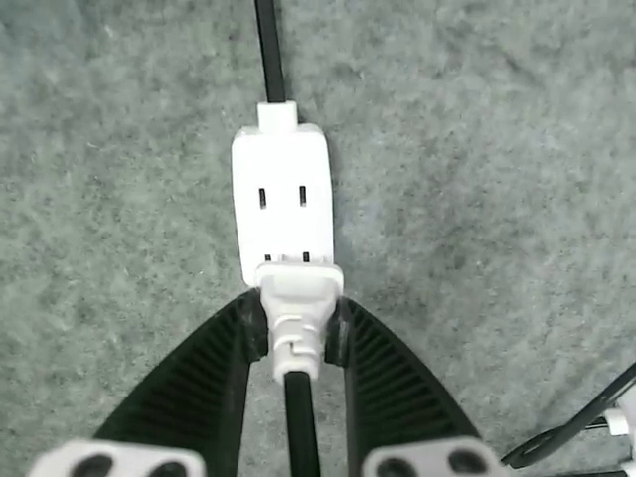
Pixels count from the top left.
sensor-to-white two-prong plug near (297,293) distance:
12.4 cm
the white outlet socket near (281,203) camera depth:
13.6 cm
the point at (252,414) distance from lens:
19.5 cm
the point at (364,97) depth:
14.4 cm
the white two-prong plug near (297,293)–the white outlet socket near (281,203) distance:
2.9 cm
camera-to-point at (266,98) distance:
14.1 cm
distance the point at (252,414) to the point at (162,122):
12.7 cm
